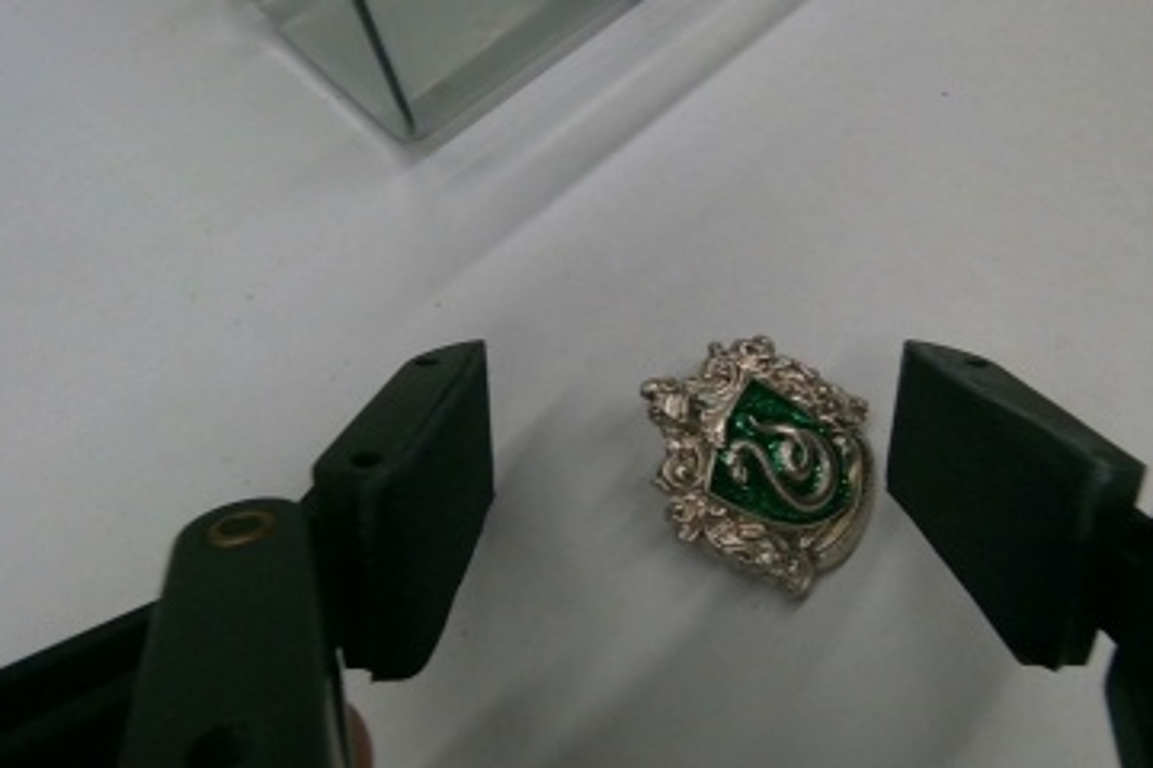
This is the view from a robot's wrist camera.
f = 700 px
The small metal badge is at a depth of 10cm.
